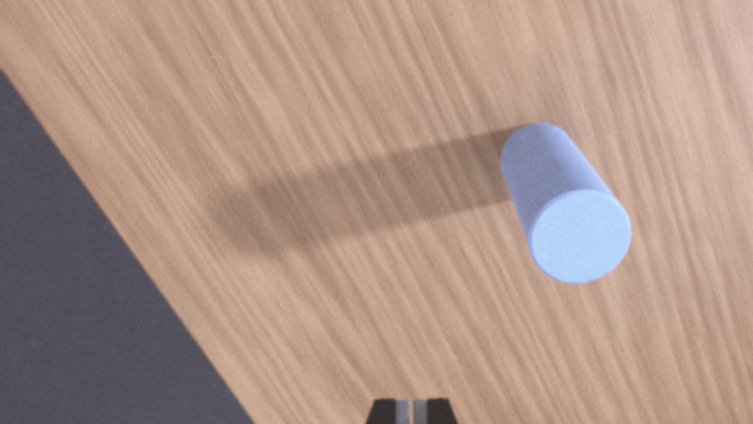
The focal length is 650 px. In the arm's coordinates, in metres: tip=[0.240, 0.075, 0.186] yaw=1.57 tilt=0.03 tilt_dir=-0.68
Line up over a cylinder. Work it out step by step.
Cylinder: at (562, 206)
Spot straight below the gripper: (418, 136)
Offset right in the picture ≈ 0.045 m
Offset up in the picture ≈ 0.001 m
Picture right, in the arm's axes = (cos(yaw), sin(yaw)) = (cos(1.57), sin(1.57)) = (0.001, 1.000)
Picture up, in the arm's axes = (-sin(yaw), cos(yaw)) = (-1.000, 0.001)
Move = offset right * picture right + offset up * picture up = 0.045 * (0.001, 1.000) + 0.001 * (-1.000, 0.001) = (-0.001, 0.045) m
Target = tip + move = (0.240, 0.075) + (-0.001, 0.045) = (0.239, 0.120) m
Length of the move = sqrt((-0.001)^2 + 0.045^2) = 0.045 m
Lined up before moving (within 0.02 m)? 0.045 >= 0.02, so no
